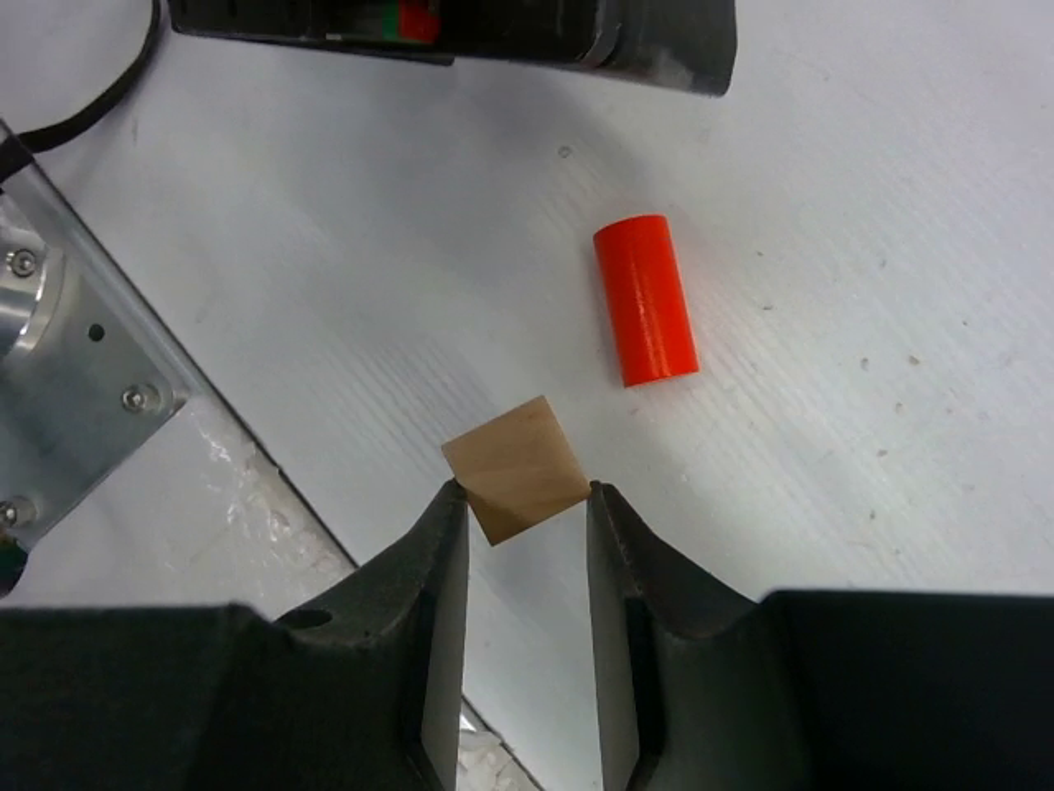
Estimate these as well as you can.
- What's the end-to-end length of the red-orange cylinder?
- I'd say 0.05 m.
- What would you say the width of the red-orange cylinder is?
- That'd be about 0.02 m.
